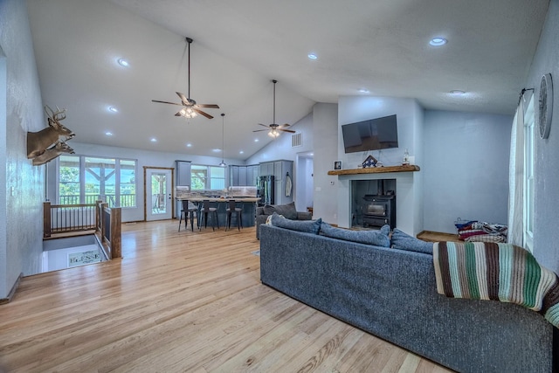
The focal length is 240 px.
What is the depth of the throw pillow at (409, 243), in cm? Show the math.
Opposite edges: (391, 236), (433, 252)
Physical span ≈ 34.8 cm
Apparent span = √((433 − 391)² + (252 − 236)²) = 45 px
Distance = focal length × physical span ÷ apparent span = 240 × 34.8 ÷ 45 = 185.6 cm
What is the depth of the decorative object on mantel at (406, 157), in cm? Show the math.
Opposite edges: (406, 148), (406, 165)
Physical span ≈ 34.9 cm
Apparent span = 165 − 148 = 17 px
Distance = focal length × physical span ÷ apparent span = 240 × 34.9 ÷ 17 = 492.7 cm
